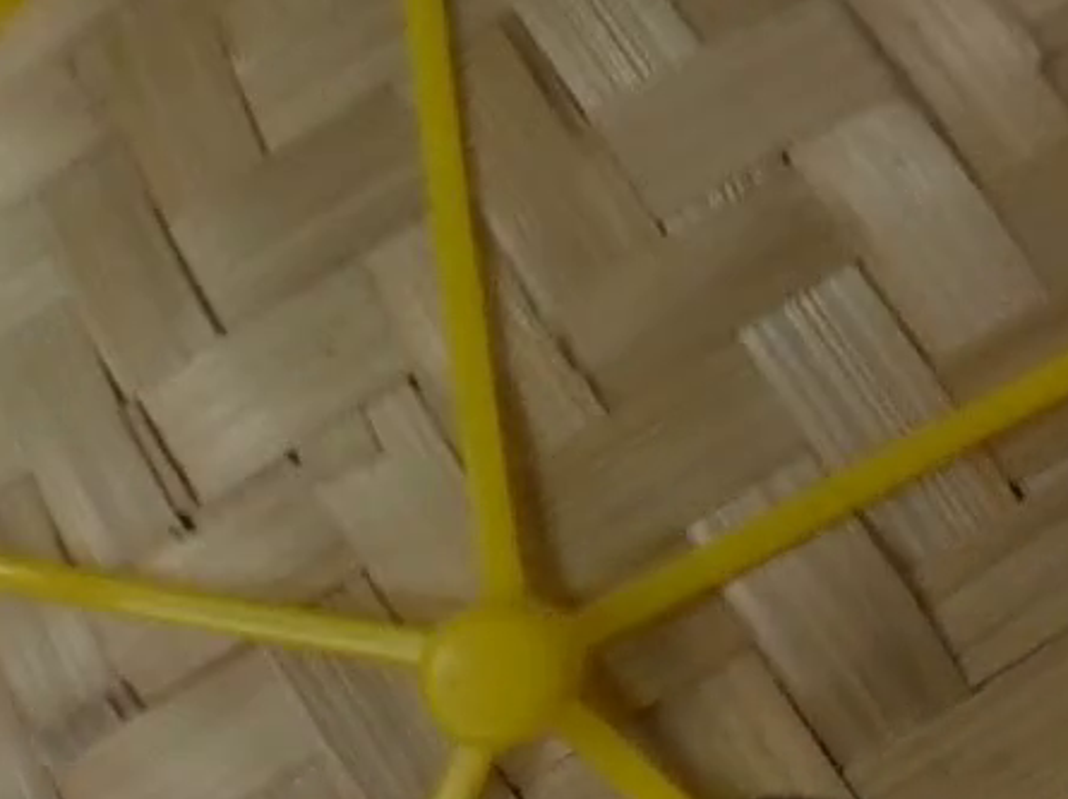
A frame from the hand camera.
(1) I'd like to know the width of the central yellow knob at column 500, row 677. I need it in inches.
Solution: 0.6 inches
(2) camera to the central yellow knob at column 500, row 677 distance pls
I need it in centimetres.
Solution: 21.2 centimetres
